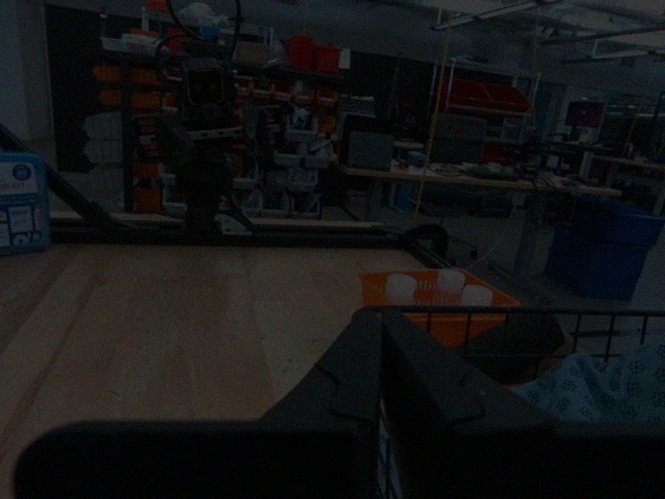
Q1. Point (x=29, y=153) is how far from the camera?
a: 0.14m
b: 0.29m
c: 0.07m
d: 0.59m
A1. d

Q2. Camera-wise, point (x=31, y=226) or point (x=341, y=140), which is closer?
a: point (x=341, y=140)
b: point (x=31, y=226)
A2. b

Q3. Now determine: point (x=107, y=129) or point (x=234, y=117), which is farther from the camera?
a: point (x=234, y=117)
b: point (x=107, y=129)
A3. b

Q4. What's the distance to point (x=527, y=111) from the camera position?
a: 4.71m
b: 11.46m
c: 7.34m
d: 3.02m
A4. a

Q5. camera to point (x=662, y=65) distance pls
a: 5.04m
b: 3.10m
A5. a

